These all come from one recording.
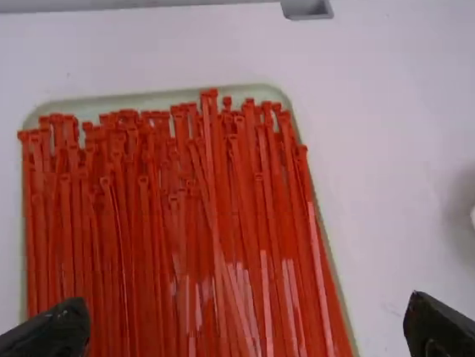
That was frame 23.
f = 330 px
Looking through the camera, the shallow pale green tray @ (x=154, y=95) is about 342 mm away.
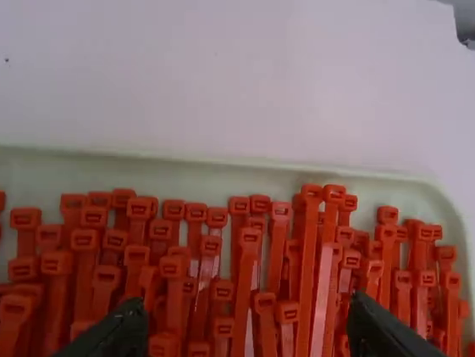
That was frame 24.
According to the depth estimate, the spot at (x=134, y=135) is 150 mm from the camera.
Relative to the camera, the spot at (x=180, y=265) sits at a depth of 127 mm.
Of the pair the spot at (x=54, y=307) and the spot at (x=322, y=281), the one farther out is the spot at (x=322, y=281).
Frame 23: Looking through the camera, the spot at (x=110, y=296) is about 267 mm away.
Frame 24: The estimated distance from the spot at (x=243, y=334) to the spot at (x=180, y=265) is 40 mm.
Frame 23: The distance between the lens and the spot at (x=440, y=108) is 390 mm.
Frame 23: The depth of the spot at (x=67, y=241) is 277 mm.
